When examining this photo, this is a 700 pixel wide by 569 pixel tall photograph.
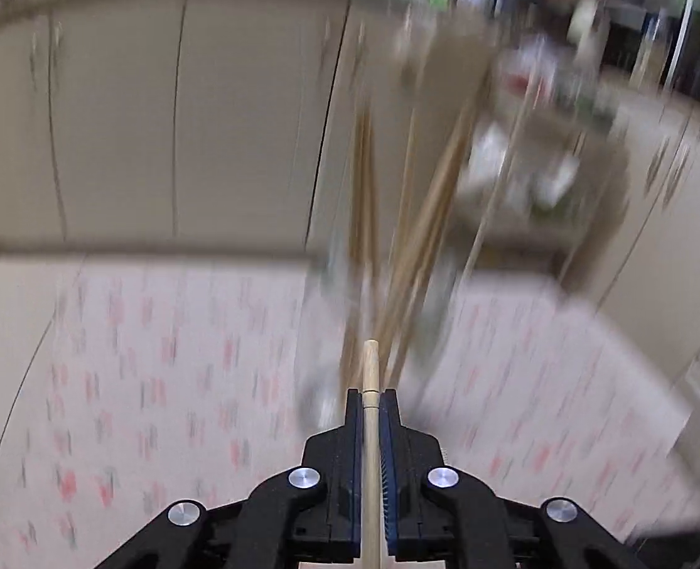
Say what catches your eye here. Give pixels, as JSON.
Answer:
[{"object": "smeared glass jar", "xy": [431, 308]}, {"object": "pale wooden chopstick", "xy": [371, 360]}]

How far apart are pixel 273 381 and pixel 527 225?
76.5 cm

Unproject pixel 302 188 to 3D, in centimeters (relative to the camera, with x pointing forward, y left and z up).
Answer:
(98.5, 12.5, 25.2)

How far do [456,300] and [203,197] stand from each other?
2.618 ft

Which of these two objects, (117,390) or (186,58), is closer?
(117,390)

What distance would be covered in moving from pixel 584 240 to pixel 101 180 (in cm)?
132.3

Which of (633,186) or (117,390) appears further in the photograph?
(633,186)

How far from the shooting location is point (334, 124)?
2.908 feet

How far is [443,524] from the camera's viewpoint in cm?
6.7

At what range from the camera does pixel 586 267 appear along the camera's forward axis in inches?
37.94

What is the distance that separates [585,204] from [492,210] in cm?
25.4

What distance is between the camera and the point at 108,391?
21.9 centimetres

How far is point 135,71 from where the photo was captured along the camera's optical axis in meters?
0.71

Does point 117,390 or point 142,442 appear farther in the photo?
point 117,390

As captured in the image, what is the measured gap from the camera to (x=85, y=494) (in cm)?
15.8

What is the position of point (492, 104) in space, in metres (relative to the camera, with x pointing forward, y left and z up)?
(0.772, -0.319, 0.414)

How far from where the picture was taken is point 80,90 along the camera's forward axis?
2.280 ft

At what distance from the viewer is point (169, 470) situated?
0.19 metres
